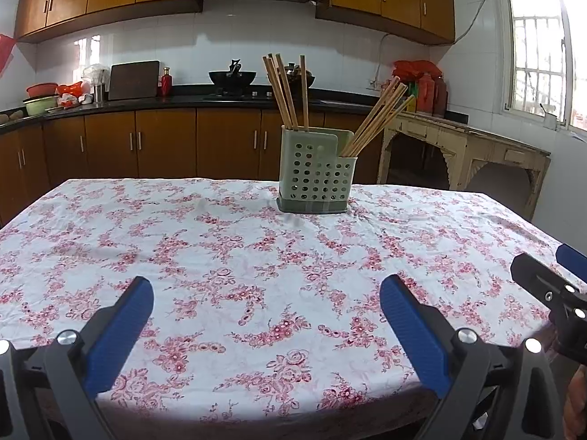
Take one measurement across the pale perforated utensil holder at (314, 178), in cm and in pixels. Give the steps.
True span: about 13.1 cm
Edge pixels: (279, 168), (353, 173)
Apparent span = sqrt((353 - 279)^2 + (173 - 168)^2) = 74 px
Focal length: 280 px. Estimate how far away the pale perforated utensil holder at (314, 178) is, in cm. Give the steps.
Distance = focal length * true span / apparent span = 280 * 13.1 / 74 = 49.6 cm
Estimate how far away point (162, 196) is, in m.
0.519
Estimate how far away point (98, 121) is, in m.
1.439
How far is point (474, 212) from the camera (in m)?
0.551
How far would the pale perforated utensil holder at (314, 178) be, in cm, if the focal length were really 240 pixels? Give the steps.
Distance = focal length * true span / apparent span = 240 * 13.1 / 74 = 42.5 cm
